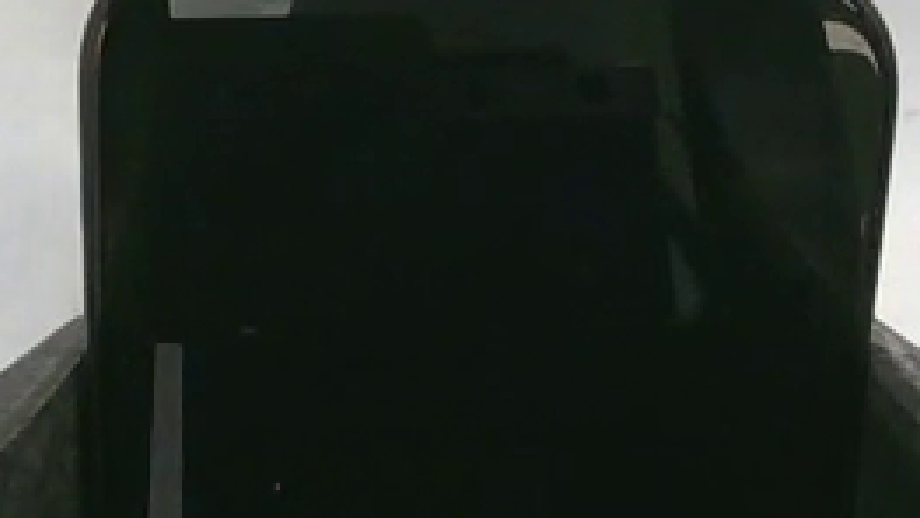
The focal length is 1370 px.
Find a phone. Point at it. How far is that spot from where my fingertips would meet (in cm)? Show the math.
Where the fingertips would meet: at (481, 348), depth: about 14.9 cm
Phone: at (480, 243), depth: about 12.2 cm
Forward = object depth - fingertip depth = 12.2 - 14.9 = -2.7 cm
Right of the fingertips: about 0.0 cm
Down from the fingertips: about -1.2 cm
Straight-line distance = sqrt(forward^2 + right^2 + down^2) = sqrt((-2.7)^2 + 0.0^2 + (-1.2)^2) = 3.0 cm
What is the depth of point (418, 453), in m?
0.12
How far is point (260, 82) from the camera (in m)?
0.12
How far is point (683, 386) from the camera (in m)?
0.13
